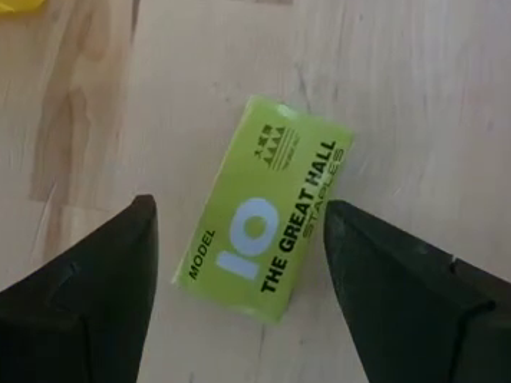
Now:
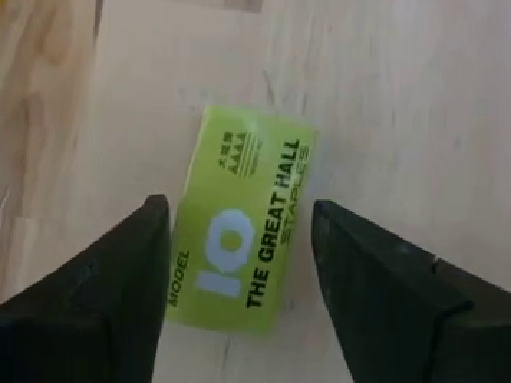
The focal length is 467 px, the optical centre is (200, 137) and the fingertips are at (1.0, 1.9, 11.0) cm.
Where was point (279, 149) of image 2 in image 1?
[314, 148]
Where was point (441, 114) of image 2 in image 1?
[474, 101]
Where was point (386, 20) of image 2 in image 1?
[418, 8]
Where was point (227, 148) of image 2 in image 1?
[265, 140]
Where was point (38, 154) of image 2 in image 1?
[82, 147]
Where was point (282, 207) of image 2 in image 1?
[309, 203]
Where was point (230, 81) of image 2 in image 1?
[262, 73]
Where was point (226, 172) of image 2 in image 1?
[260, 162]
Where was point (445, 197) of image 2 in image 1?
[478, 183]
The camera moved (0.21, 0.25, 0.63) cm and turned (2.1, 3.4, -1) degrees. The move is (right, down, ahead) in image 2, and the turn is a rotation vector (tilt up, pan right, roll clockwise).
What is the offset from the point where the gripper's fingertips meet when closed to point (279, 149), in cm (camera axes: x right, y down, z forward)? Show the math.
Match in image 1: (314, 148)
Lens distortion: small, but there's too little parallax to triangulate reliably
Depth ≈ 11.3 cm
Right of the camera = (x - centre x) · depth / focal length = (279 - 200) · 11.3 / 467 = 1.9 cm
Down from the camera = (y - centre y) · depth / focal length = (149 - 137) · 11.3 / 467 = 0.3 cm
Offset = (right, down, depth) - fingertips = (1.9, 0.3, 11.3) - (1.0, 1.9, 11.0) = (0.9, -1.6, 0.3) cm
Is that point where the fingertips would close? maybe
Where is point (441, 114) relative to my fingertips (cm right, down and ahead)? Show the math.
Match in image 1: (474, 101)
Lens distortion: small
With the camera's turn undone = (474, 101) rotated by (-2.1, -3.4, 1) degrees = (438, 123)
Disparity in y = 123 - 114 = 9 px, too small to triangulate
Depth ≈ 13.4 cm
Right of the camera = (x - centre x) · depth / focal length = (441 - 200) · 13.4 / 467 = 6.9 cm
Down from the camera = (y - centre y) · depth / focal length = (114 - 137) · 13.4 / 467 = -0.7 cm
Offset = (right, down, depth) - fingertips = (6.9, -0.7, 13.4) - (1.0, 1.9, 11.0) = (5.9, -2.6, 2.4) cm
Is that point where the fingertips would close? no
